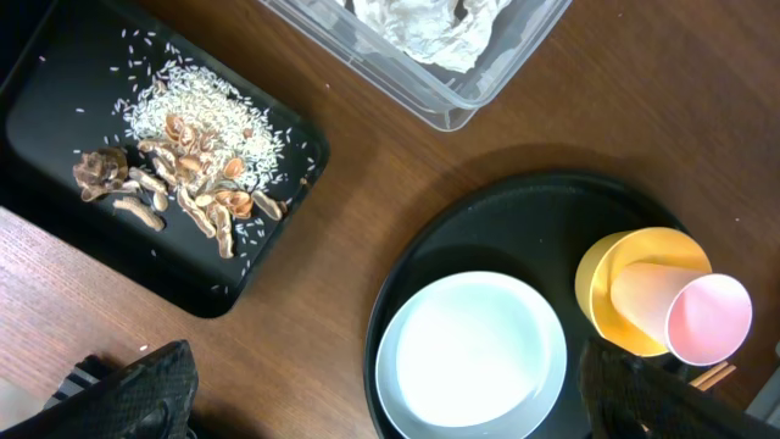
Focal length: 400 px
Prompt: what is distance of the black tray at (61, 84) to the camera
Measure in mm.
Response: 328 mm

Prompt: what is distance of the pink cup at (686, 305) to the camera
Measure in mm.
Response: 316 mm

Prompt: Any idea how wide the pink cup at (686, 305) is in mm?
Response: 68 mm

